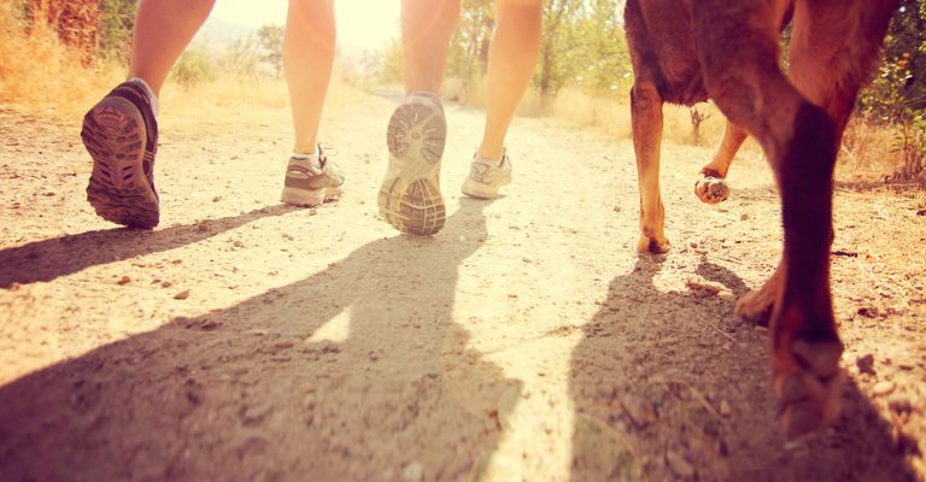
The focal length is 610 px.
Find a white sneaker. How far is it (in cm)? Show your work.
Pixel: (415, 166)
Endpoints: (410, 233), (420, 93)
Size in pixels = sqrt((420 - 410)^2 + (233 - 93)^2) = 140 px
Physical size ≈ 26.8 cm
Distance = focal length * physical size / size in pixels = 610 * 26.8 / 140 = 116.8 cm
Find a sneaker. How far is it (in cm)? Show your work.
Pixel: (123, 157)
Endpoints: (119, 84), (127, 225)
Size in pixels = sqrt((127 - 119)^2 + (225 - 84)^2) = 141 px
Physical size ≈ 25.2 cm
Distance = focal length * physical size / size in pixels = 610 * 25.2 / 141 = 109.0 cm
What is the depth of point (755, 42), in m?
0.745
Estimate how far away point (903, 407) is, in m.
0.689
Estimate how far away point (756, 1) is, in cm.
75.0
